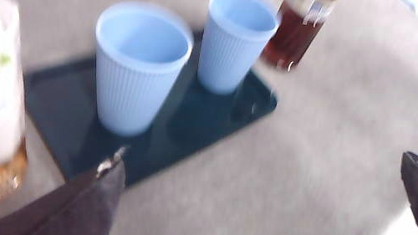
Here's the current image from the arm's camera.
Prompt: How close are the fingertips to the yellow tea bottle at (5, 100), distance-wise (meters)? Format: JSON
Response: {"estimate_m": 0.227}

